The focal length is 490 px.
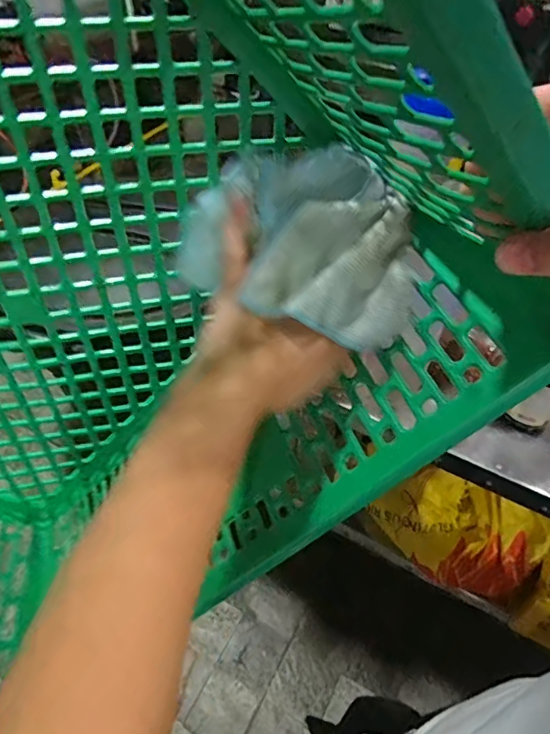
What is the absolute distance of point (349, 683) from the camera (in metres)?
1.183

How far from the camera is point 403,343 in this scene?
294mm

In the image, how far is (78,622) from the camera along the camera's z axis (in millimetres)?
204

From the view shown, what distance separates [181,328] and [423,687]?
1.216 m

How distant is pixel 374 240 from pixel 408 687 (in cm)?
125.6

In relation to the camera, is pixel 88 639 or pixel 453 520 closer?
pixel 88 639

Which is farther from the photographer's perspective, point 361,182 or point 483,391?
point 361,182

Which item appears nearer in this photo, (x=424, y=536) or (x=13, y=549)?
(x=13, y=549)

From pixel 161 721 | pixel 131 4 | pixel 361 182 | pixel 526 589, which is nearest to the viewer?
pixel 161 721

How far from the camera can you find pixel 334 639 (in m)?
1.261

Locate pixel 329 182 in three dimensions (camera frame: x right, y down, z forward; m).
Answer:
(0.032, -0.108, 0.289)

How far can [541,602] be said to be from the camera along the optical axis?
0.814 meters

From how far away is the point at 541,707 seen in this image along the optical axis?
210 mm

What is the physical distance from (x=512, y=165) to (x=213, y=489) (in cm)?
18.3

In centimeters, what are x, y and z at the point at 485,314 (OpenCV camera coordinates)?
(11.4, -2.8, 26.7)

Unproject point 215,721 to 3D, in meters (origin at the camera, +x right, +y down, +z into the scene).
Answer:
(-0.138, 0.818, 1.130)

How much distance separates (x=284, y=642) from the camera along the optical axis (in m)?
1.237

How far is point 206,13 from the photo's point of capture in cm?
24.8

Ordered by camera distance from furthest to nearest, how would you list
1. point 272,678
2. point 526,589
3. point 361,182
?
point 272,678, point 526,589, point 361,182

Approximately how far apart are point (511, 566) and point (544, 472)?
0.326 m

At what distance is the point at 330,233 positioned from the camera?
295mm

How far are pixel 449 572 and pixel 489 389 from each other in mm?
799

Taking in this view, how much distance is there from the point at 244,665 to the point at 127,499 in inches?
46.38
